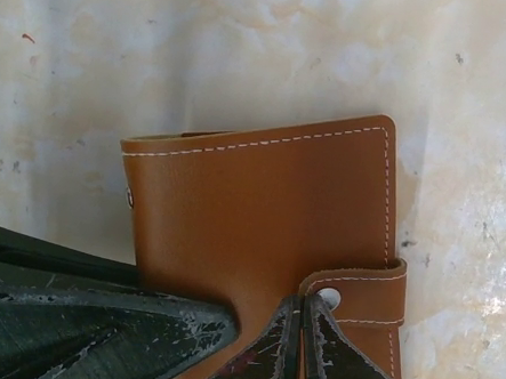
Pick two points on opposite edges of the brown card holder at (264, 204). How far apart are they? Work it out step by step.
True span ≈ 7.8 cm
Edge pixels: (141, 271), (395, 248)
Apparent span = √((395 − 141)² + (271 − 248)²) = 255 px
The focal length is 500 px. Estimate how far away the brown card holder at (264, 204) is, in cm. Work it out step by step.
Distance = focal length × true span / apparent span = 500 × 7.8 / 255 = 15.3 cm
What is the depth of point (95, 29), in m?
0.17
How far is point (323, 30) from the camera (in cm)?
15.7
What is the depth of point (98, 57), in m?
0.17
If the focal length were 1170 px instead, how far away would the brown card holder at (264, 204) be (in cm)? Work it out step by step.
Distance = focal length × true span / apparent span = 1170 × 7.8 / 255 = 35.8 cm
